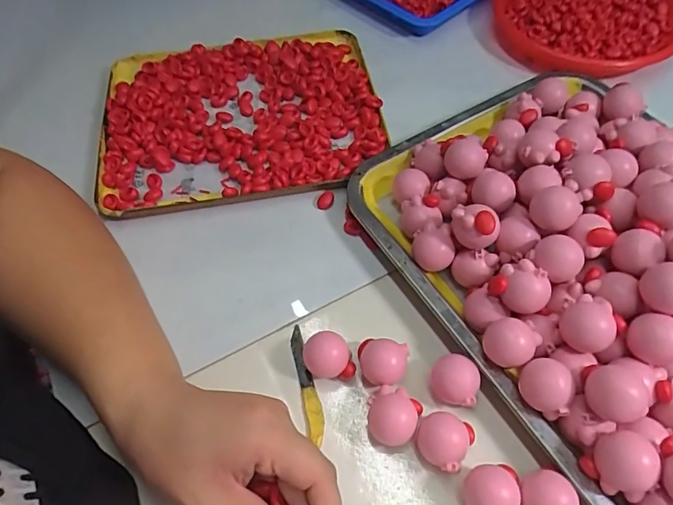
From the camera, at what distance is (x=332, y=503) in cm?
22.2

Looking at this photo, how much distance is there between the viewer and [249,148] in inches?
16.62

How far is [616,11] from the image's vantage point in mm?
478

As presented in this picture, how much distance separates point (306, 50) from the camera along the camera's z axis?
0.502 metres

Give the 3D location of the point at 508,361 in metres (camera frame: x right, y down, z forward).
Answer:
(0.102, 0.065, 0.285)

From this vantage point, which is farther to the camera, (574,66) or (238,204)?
(574,66)

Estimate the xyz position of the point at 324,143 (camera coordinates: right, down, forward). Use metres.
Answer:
(-0.011, -0.096, 0.422)

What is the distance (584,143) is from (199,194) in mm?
300

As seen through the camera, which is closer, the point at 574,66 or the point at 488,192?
the point at 488,192

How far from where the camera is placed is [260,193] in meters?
0.392

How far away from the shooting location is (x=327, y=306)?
1.143 feet

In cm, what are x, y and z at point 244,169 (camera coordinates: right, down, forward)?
(-8.0, -7.2, 41.3)

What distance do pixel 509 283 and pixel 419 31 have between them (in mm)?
350

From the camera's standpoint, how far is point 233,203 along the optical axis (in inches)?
15.33

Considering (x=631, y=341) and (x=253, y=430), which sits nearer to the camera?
(x=253, y=430)

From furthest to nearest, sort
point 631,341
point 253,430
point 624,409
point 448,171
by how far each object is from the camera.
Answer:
point 448,171 > point 631,341 > point 624,409 > point 253,430

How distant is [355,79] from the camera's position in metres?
0.461

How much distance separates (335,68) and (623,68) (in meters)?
0.272

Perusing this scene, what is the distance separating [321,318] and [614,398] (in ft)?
0.605

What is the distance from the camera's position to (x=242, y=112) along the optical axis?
18.36 inches

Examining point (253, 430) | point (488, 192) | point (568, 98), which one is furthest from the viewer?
point (568, 98)

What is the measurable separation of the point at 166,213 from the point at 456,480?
0.945ft

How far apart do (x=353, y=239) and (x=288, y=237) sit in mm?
52
